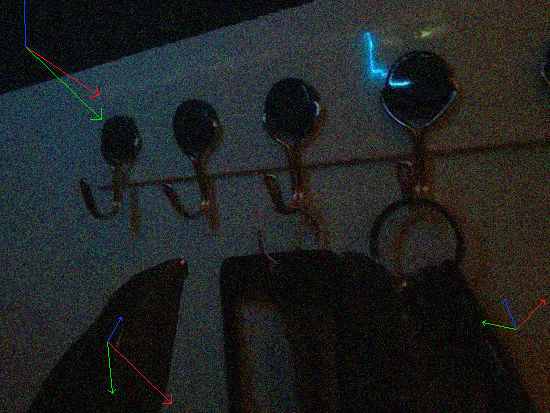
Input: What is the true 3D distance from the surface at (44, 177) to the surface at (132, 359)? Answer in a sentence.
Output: A string stretched from the surface at (44, 177) to the surface at (132, 359) would measure 182 millimetres.
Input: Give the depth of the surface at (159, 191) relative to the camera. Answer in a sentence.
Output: The surface at (159, 191) is at a depth of 194 millimetres.
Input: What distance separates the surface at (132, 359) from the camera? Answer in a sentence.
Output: The surface at (132, 359) has a depth from the camera of 84 millimetres.
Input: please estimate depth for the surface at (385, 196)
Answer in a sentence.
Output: From the lens, the surface at (385, 196) is about 142 millimetres away.
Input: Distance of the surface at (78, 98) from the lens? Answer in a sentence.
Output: The scene depth at the surface at (78, 98) is 223 millimetres.
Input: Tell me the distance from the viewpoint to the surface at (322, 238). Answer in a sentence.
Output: The depth of the surface at (322, 238) is 154 millimetres.
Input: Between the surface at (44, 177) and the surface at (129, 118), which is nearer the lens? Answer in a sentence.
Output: Of the surface at (129, 118) and the surface at (44, 177), the camera is closer to the surface at (129, 118).
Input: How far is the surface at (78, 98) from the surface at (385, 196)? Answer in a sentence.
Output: The distance separating the surface at (78, 98) and the surface at (385, 196) is roughly 159 millimetres.
